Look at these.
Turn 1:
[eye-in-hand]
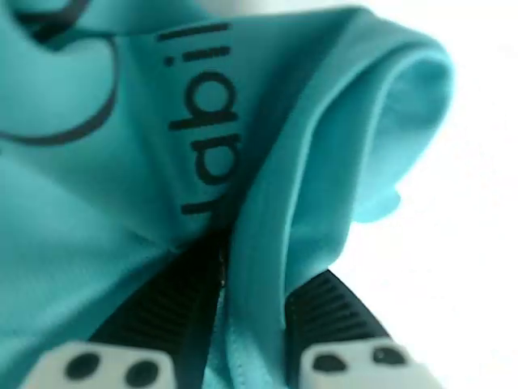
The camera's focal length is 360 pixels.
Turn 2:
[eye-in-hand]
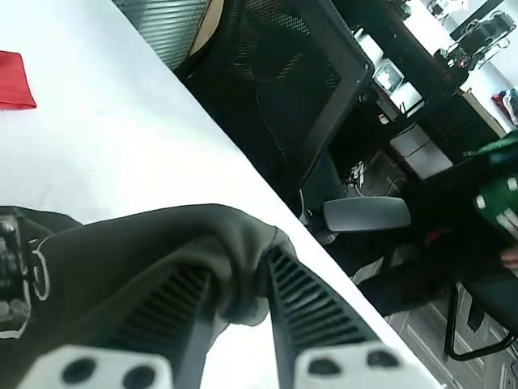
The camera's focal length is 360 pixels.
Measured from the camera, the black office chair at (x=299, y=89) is 54 centimeters away.
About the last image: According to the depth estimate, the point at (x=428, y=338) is 159 centimeters from the camera.
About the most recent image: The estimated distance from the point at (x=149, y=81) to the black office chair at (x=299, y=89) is 22 centimeters.
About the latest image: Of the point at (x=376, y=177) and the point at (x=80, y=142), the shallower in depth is the point at (x=80, y=142).
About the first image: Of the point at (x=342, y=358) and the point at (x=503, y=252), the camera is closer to the point at (x=342, y=358).
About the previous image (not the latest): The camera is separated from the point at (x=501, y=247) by 20 centimeters.
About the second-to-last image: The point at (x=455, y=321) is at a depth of 21 centimeters.
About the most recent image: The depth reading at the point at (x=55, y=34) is 47 centimeters.
